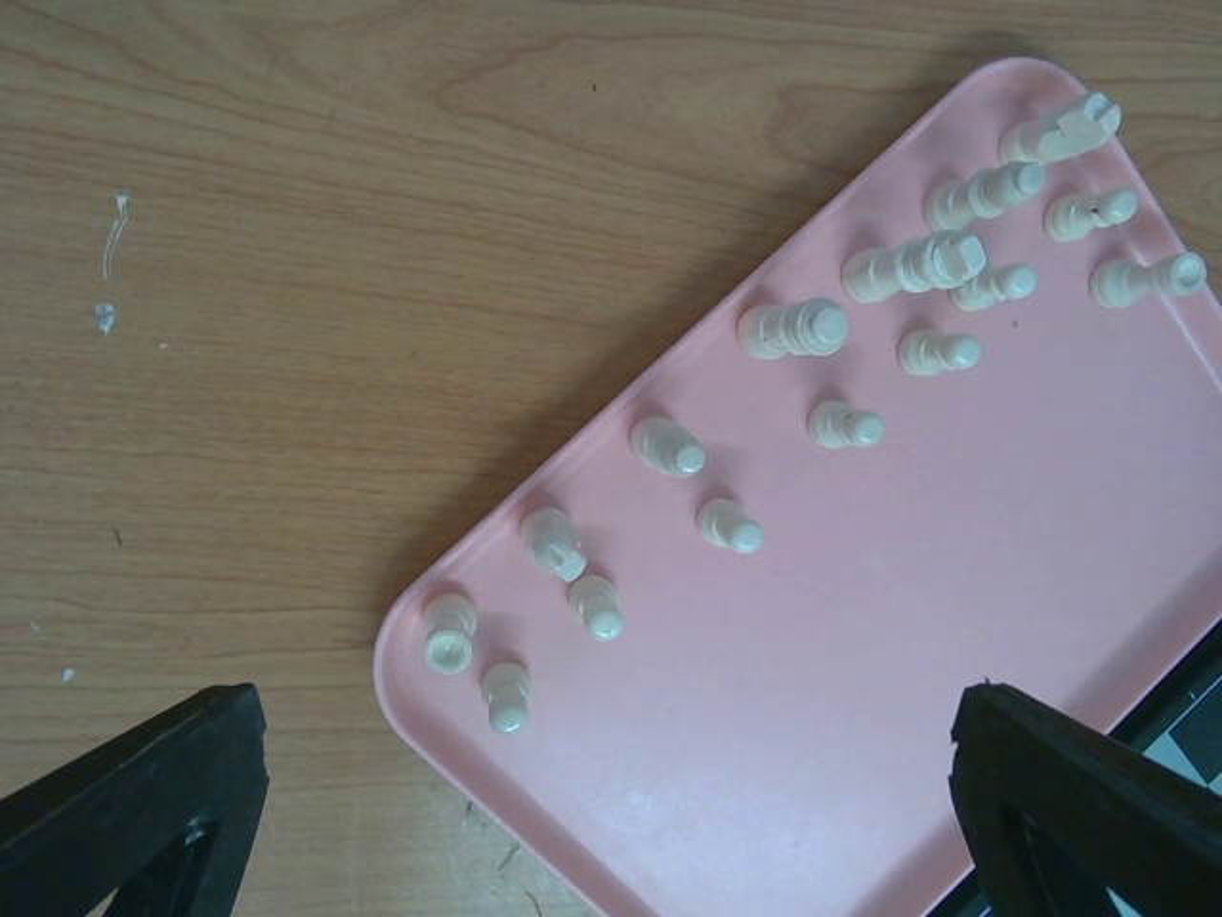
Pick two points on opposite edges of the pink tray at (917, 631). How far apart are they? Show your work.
Real size: about 29.3 cm
Opposite edges: (546, 861), (1202, 259)
Apparent size = sqrt((1202 - 546)^2 + (861 - 259)^2) = 890 px
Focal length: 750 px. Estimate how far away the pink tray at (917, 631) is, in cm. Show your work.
Depth = focal length * real size / apparent size = 750 * 29.3 / 890 = 24.7 cm
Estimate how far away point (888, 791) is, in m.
0.278
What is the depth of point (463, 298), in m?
0.231
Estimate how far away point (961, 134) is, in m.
0.251
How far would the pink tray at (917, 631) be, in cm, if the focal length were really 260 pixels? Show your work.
Depth = focal length * real size / apparent size = 260 * 29.3 / 890 = 8.6 cm
